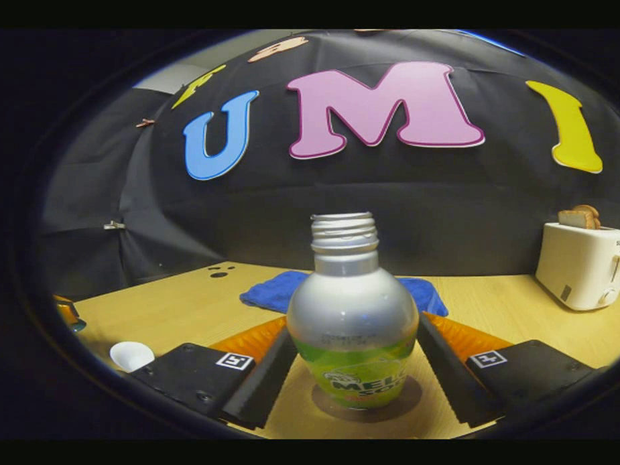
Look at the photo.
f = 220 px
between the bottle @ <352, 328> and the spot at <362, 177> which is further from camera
The spot at <362, 177>.
